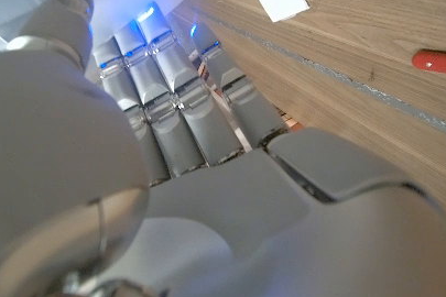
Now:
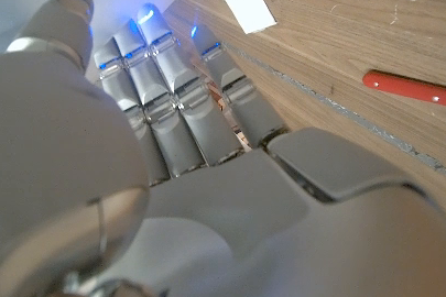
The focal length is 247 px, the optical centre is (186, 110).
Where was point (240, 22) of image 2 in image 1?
[267, 10]
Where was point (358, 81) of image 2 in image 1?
[405, 64]
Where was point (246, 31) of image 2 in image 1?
[273, 19]
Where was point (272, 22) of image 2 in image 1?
[304, 7]
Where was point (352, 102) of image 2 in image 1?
[396, 88]
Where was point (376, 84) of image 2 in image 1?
[428, 64]
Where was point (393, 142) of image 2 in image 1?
[445, 129]
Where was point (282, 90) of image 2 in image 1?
[312, 80]
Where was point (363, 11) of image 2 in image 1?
out of view
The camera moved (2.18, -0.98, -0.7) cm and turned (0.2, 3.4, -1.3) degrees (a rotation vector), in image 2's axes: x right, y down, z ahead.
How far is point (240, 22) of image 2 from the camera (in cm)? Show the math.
Match in image 1: (267, 10)
Lens distortion: small, but non-square pixels can throw off triangulation
Depth by eye ≈ 44.7 cm
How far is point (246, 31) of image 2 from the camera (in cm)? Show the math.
Match in image 1: (273, 19)
Lens distortion: small, but non-square pixels can throw off triangulation
Depth by eye ≈ 45.0 cm
